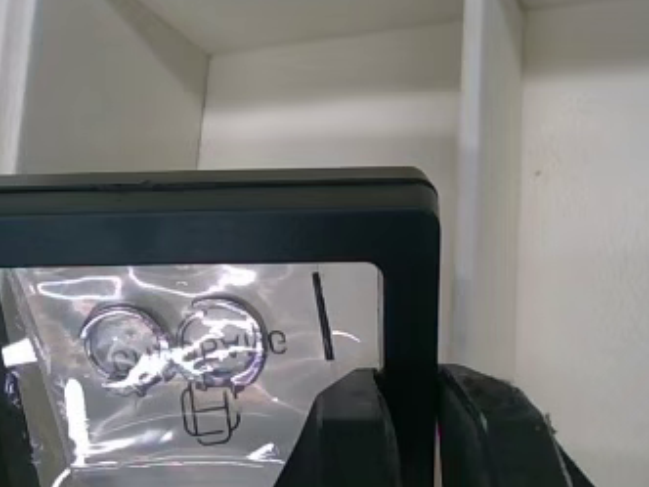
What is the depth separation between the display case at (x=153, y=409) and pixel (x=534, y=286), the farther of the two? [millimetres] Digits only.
44

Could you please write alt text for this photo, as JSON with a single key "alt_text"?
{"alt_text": "A gripper holding a dark frame with a clear, shiny film window in front of pale shelving"}

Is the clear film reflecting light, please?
Yes, there are bright reflections on the clear film.

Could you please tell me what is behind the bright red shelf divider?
The shelf divider is whitish, not red.

